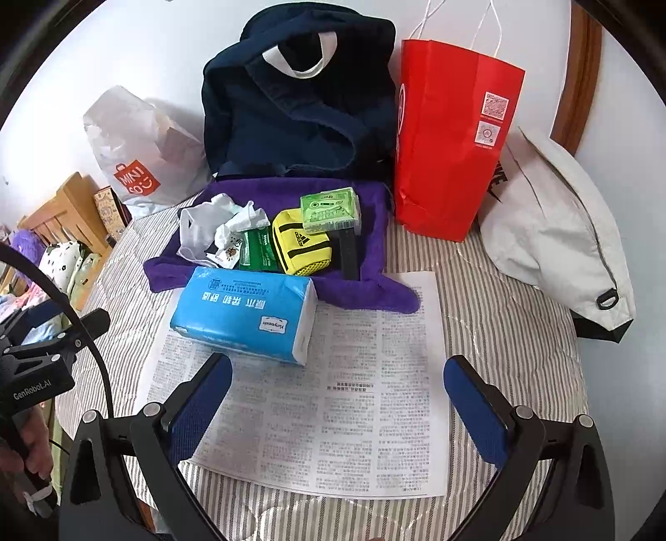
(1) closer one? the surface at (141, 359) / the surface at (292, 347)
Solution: The surface at (292, 347).
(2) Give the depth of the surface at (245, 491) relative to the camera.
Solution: 18.7 cm.
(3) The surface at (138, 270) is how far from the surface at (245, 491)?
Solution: 40.9 cm.
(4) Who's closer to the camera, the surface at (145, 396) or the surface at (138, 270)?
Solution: The surface at (145, 396).
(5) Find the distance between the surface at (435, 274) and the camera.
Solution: 33.1 cm.
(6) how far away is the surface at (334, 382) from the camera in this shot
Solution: 25.6 cm.
